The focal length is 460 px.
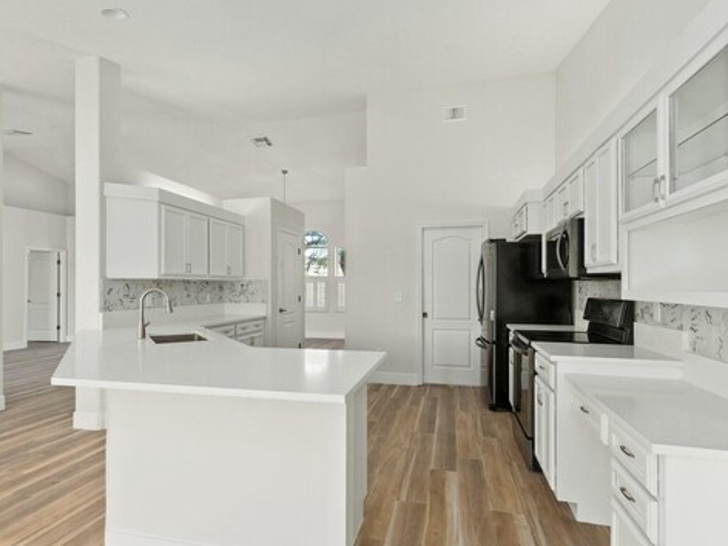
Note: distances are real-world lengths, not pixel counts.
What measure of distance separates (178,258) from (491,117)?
397 centimetres

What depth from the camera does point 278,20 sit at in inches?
153

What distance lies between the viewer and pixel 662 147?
6.50 feet

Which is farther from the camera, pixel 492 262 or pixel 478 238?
pixel 478 238

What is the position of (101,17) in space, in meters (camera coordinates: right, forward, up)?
(-2.12, 3.67, 2.05)

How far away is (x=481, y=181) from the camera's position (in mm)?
5737

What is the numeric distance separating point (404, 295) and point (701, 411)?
4.20 m

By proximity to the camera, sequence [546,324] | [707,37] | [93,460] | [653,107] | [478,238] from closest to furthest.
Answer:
[707,37] < [653,107] < [93,460] < [546,324] < [478,238]

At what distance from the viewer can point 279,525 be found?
1865mm

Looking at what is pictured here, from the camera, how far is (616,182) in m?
2.52

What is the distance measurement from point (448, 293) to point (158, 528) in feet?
14.4

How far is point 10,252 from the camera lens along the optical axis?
851 cm

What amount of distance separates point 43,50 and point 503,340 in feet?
16.5

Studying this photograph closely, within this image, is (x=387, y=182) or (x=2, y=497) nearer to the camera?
(x=2, y=497)

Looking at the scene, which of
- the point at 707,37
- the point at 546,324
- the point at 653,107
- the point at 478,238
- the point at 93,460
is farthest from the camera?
the point at 478,238

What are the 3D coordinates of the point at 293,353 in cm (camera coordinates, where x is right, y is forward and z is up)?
(-35, 228, -40)

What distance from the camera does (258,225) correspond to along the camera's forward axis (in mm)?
6413

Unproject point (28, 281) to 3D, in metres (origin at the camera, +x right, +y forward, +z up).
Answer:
(-7.02, 9.36, -0.18)

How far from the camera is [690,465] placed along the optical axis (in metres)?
1.40

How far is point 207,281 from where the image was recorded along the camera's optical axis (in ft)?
19.5

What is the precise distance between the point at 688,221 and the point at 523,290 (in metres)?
2.40

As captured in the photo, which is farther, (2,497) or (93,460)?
(93,460)

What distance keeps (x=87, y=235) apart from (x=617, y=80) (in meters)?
4.68
